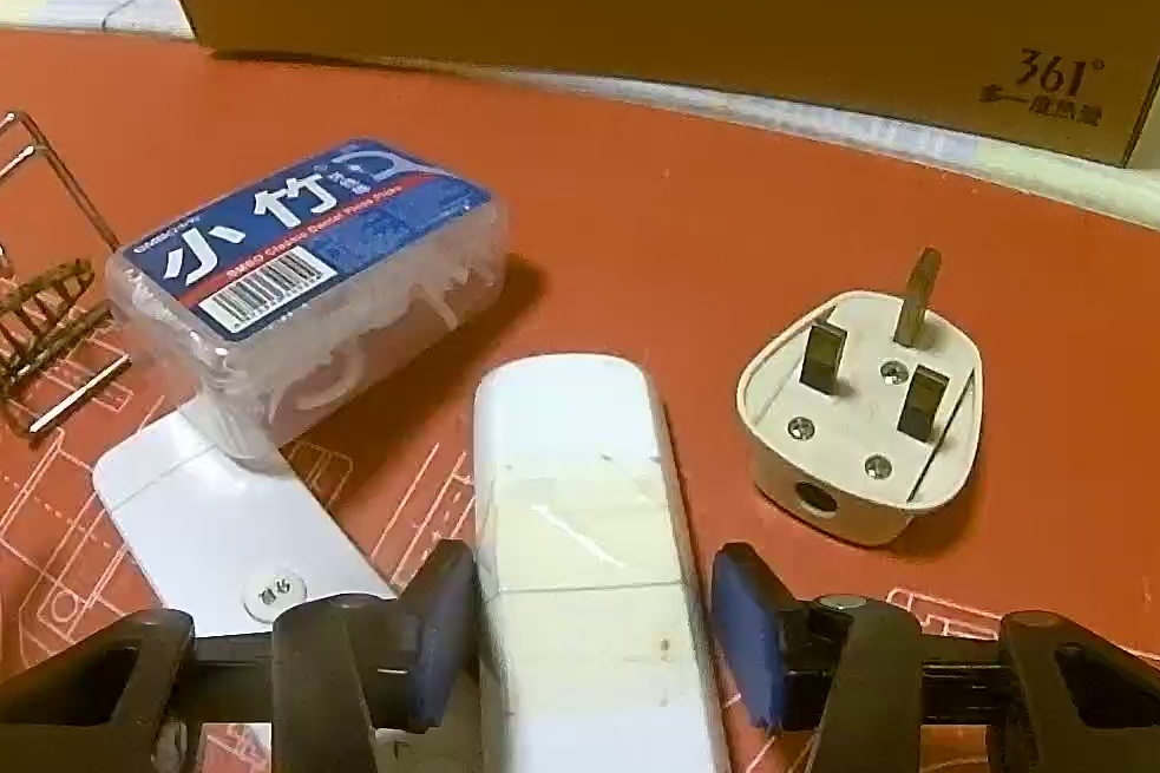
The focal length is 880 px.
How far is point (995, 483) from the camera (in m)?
0.175
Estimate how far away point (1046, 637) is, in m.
0.081
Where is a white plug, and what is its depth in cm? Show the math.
Pixel: (860, 412)
Edge pixels: (817, 309), (920, 514)
Size in pixels = √((920 − 817)² + (514 − 309)²) = 229 px
Real size ≈ 4.3 cm
Distance from the camera = focal length × real size / size in pixels = 880 × 4.3 / 229 = 16.5 cm
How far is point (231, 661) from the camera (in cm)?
8.6
